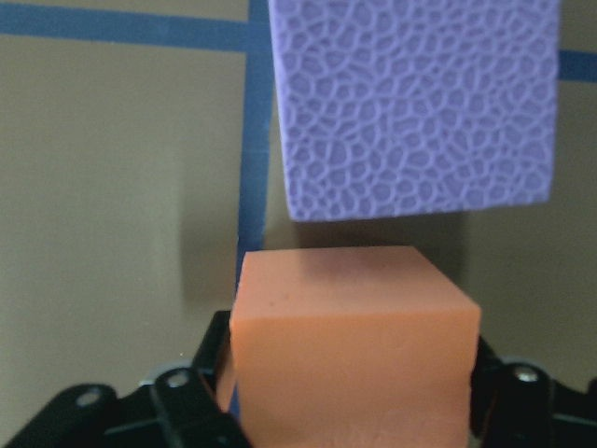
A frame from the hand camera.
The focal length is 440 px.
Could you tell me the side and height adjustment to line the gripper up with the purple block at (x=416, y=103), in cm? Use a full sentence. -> To aim the arm at the purple block at (x=416, y=103), jog it 1.3 cm to the right and 7.6 cm up.
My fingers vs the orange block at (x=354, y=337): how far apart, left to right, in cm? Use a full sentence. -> The lateral shift required before the jaws line up with the orange block at (x=354, y=337) is 0.2 cm to the right.
